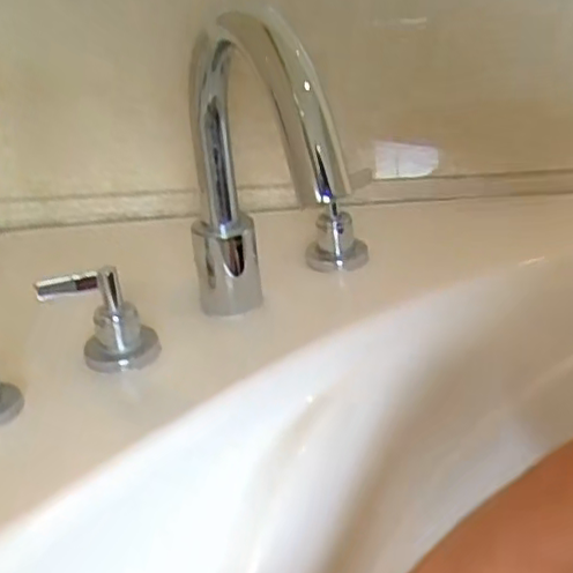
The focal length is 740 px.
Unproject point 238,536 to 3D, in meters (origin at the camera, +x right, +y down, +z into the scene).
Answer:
(-0.036, 0.186, 0.556)

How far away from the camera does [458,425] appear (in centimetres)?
65.3

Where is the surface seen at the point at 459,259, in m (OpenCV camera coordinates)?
(0.204, -0.032, 0.882)

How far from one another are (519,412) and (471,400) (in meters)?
0.05

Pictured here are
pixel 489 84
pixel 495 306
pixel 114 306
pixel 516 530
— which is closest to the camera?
pixel 516 530

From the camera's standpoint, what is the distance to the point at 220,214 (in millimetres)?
607

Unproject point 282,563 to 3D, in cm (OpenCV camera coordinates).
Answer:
(-0.3, 20.8, 56.4)

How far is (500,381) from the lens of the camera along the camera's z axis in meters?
0.66

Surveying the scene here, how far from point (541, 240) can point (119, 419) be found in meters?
0.54

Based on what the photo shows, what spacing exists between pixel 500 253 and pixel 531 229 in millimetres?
46

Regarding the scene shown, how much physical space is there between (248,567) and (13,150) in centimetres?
53.2

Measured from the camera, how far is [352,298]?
66.6 cm

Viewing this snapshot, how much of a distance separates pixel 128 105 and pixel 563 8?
18.96 inches

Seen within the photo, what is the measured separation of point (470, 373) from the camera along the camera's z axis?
2.131ft

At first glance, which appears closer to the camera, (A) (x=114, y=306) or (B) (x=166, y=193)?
(A) (x=114, y=306)

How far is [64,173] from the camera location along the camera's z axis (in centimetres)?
84.7

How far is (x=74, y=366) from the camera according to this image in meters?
0.57

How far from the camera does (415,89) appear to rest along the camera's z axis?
753mm

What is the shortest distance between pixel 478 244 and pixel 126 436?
48.9 centimetres

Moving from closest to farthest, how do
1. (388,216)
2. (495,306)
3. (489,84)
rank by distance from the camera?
1. (495,306)
2. (489,84)
3. (388,216)

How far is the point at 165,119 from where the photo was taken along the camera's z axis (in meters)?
0.87

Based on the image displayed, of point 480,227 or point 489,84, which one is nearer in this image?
point 489,84
